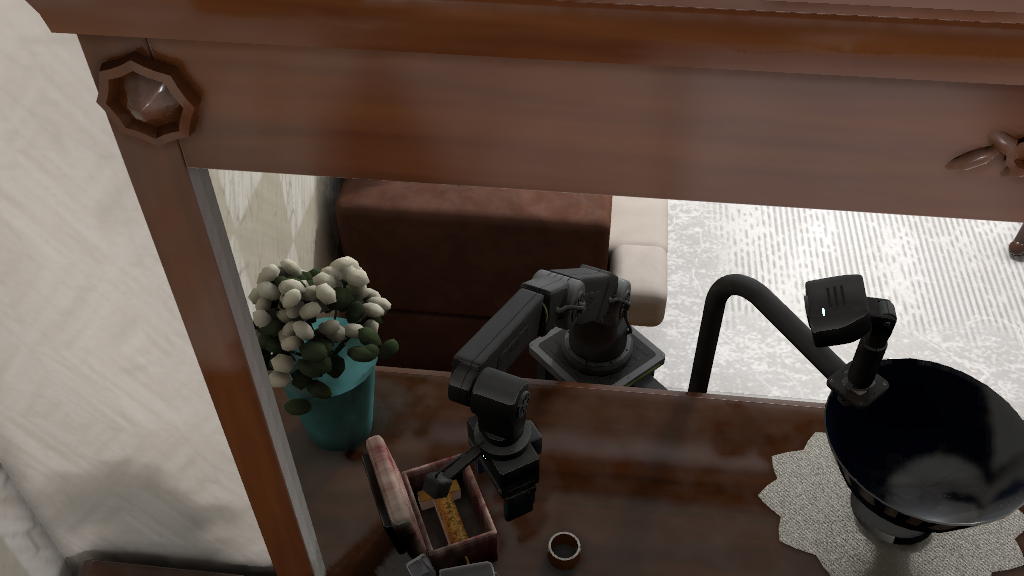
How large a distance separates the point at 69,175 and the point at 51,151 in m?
0.027

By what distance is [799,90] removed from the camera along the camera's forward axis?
63.0 cm

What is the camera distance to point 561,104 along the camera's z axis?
0.659 meters

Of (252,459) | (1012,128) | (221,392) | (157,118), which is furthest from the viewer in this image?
(252,459)

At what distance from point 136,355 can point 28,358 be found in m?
0.132

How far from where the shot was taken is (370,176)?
2.375 ft

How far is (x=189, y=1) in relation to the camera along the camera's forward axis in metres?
0.614

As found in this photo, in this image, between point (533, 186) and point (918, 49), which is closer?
point (918, 49)

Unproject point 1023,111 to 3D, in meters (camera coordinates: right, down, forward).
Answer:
(0.331, -0.114, 0.622)

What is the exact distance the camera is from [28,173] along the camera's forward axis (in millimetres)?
864

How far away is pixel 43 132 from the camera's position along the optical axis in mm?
828

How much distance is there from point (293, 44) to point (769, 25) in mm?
305

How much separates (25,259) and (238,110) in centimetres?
39.1

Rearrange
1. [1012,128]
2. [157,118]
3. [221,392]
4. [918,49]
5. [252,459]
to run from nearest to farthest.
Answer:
1. [918,49]
2. [1012,128]
3. [157,118]
4. [221,392]
5. [252,459]

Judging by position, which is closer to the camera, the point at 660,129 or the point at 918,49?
the point at 918,49

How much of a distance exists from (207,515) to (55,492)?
0.667 ft

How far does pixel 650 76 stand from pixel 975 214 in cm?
25.9

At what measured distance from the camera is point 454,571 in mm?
938

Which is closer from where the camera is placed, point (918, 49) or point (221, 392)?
point (918, 49)

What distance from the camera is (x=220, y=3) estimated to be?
61.2 centimetres

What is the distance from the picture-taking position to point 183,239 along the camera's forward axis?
79.4 centimetres

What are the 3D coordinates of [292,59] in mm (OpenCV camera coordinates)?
(-150, -156, 658)

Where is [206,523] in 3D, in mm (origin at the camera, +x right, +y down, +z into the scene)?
(-407, 313, 1280)
